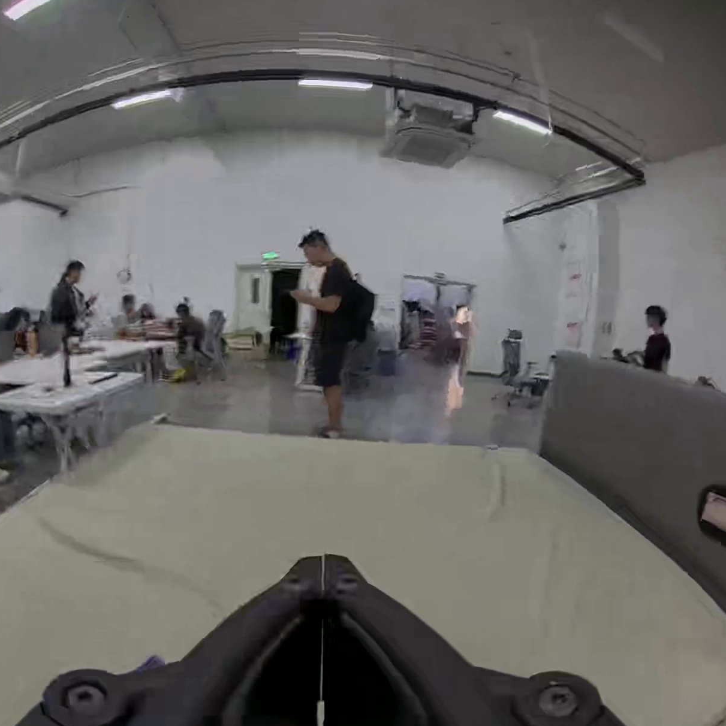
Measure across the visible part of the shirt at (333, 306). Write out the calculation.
Real span: about 61.5 cm
Edge pixels: (331, 342), (338, 257)
Apparent span = sqrt((338 - 331)^2 + (342 - 257)^2) = 85 px
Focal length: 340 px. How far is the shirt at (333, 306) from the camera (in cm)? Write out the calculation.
Depth = focal length * real span / apparent span = 340 * 61.5 / 85 = 246.0 cm
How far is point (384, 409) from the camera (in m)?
4.114
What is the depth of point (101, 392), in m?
1.131
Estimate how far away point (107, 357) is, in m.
1.915
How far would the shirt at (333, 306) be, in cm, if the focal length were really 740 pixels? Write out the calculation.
Depth = focal length * real span / apparent span = 740 * 61.5 / 85 = 535.4 cm
